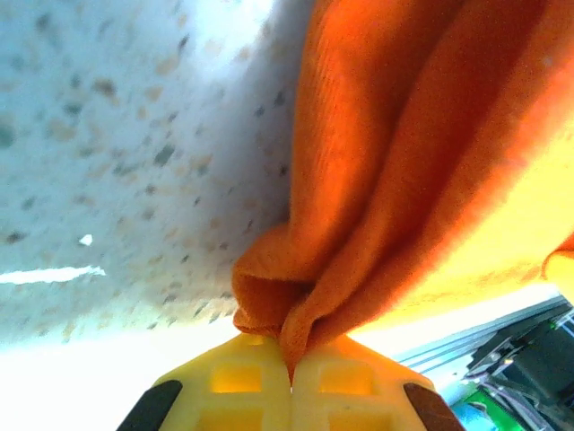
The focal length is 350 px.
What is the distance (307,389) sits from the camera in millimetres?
60

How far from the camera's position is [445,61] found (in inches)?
2.44

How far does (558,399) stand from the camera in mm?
369

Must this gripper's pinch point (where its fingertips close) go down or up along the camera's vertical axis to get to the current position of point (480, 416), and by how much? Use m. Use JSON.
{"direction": "down", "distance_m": 0.364}

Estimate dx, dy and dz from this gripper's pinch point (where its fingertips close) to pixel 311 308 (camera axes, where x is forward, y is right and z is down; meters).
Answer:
(-0.016, 0.004, -0.014)

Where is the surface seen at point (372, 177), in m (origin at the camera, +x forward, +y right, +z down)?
(0.071, 0.018, -0.008)

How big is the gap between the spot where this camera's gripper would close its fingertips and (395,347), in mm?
132

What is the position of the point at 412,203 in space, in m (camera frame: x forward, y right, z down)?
(0.072, 0.026, -0.002)

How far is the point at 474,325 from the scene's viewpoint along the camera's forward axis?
0.270m

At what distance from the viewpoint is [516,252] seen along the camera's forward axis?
0.507 feet

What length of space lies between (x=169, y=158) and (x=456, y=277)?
0.129 meters

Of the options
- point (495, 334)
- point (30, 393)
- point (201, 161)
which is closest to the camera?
point (201, 161)

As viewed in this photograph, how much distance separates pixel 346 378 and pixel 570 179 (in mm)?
114

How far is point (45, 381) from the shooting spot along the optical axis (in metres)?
0.080

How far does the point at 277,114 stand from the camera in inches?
2.40

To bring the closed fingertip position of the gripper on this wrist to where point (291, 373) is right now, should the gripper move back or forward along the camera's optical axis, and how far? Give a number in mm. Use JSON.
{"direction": "back", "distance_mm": 27}

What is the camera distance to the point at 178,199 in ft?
0.207

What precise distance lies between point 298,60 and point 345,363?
0.057m

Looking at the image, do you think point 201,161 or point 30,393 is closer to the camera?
point 201,161

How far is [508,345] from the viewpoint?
1.284 ft

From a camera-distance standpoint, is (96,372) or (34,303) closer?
(34,303)

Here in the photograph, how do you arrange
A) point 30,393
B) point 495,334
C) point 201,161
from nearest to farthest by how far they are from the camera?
1. point 201,161
2. point 30,393
3. point 495,334

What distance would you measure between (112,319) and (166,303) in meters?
0.012

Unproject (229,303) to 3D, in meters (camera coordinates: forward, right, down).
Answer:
(0.093, -0.015, 0.023)

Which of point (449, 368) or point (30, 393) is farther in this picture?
point (449, 368)

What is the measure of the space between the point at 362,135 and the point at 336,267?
2.9 centimetres

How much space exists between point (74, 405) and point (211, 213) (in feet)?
0.228
